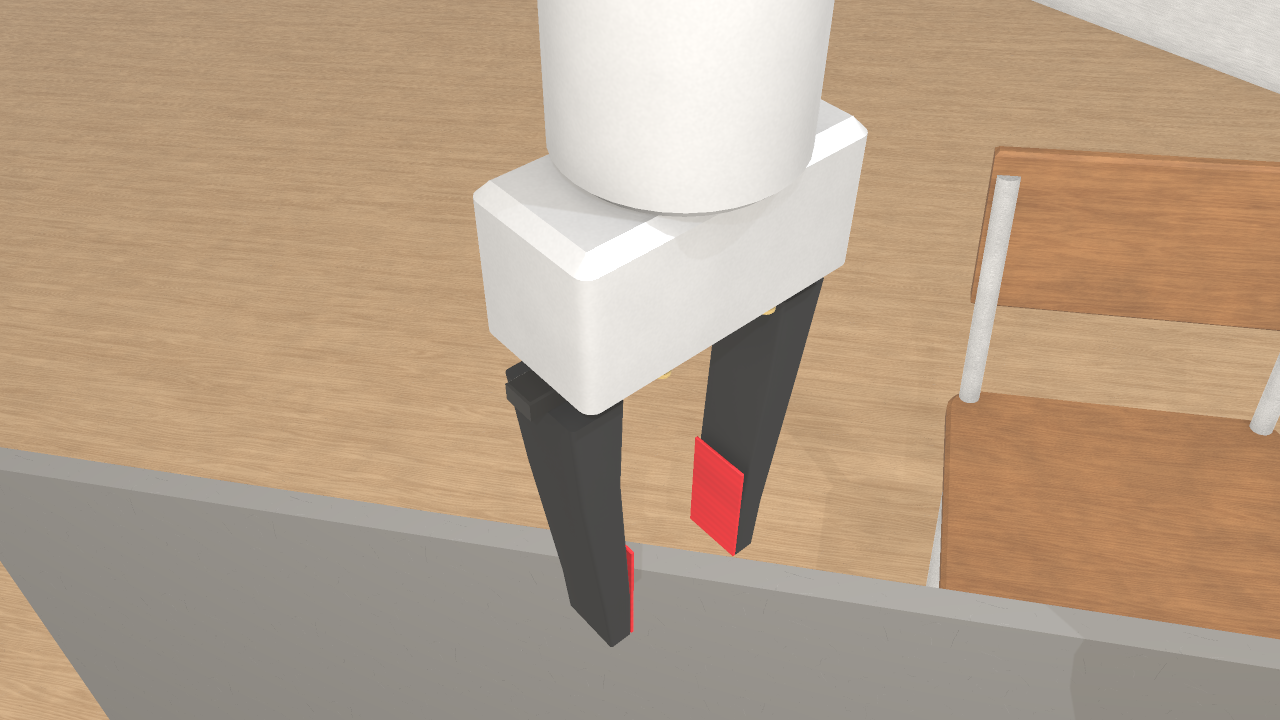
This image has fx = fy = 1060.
- How far into the scene is pixel <578, 498>, counting from the camera?
- 0.25 m
- Does the gap between the lens and pixel <451, 240> exceed 6 m? Return a boolean.
- False
- For this image, determine the depth of pixel <165, 346>.
- 2.50 m
- Which is nearer to us in this shot, pixel <906, 649> or pixel <857, 255>?
- Pixel <906, 649>
- Has pixel <1001, 178> got more than 1 m of space between it and the camera? Return a boolean.
- True
